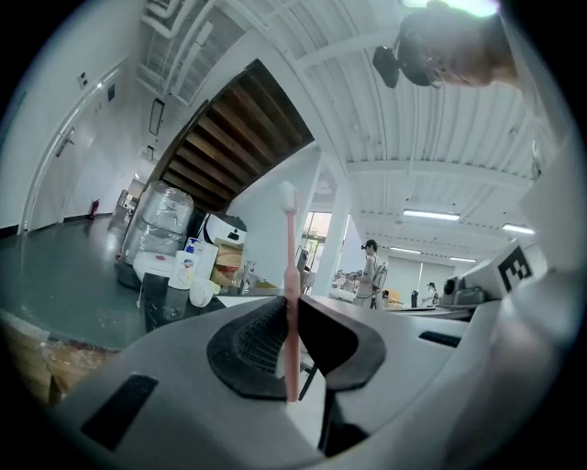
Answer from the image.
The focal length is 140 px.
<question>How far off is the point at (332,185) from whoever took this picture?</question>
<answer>~2.83 m</answer>
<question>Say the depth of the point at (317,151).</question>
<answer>~1.82 m</answer>
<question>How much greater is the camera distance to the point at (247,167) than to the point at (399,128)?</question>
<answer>~0.78 m</answer>
